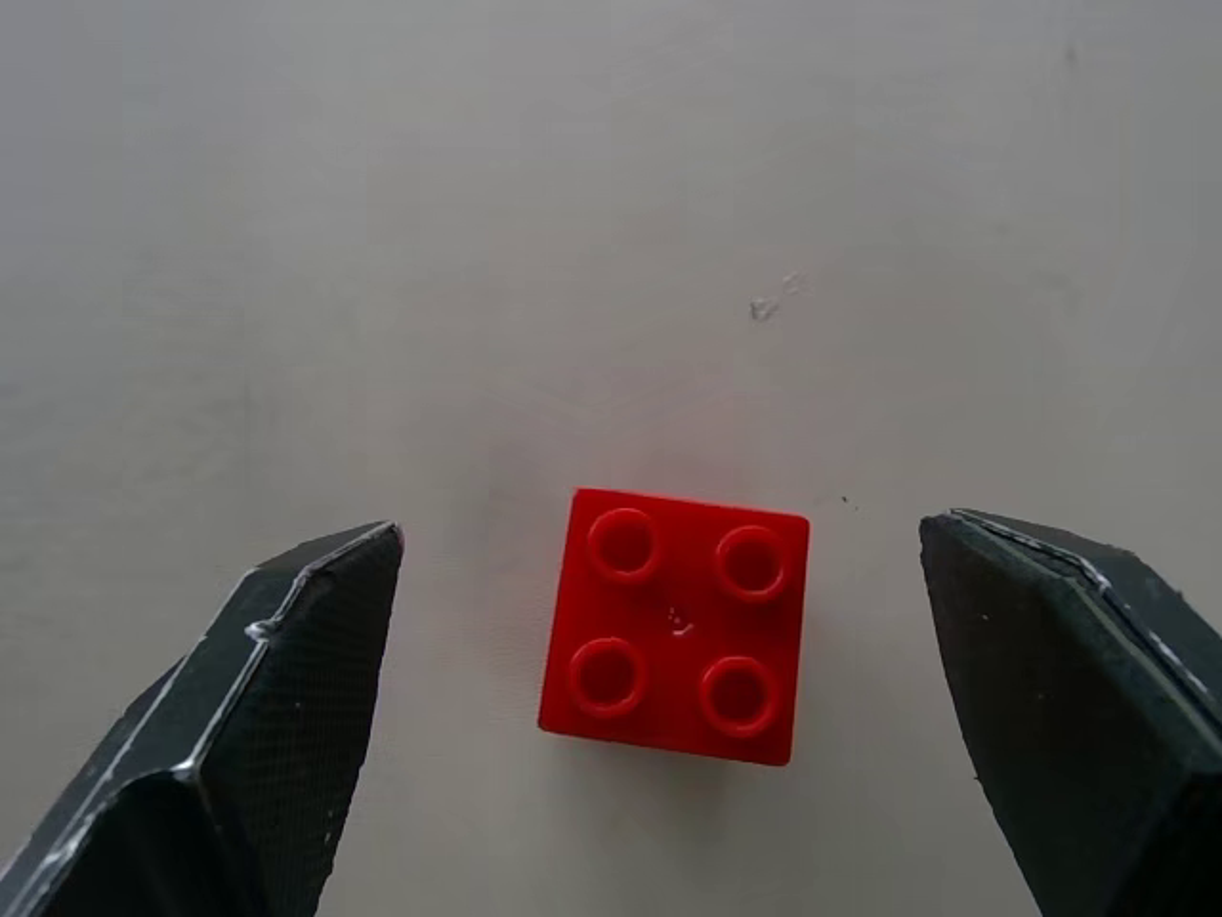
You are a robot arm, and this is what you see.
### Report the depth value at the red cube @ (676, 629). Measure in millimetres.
roughly 98 mm

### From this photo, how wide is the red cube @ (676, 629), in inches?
roughly 1.3 in

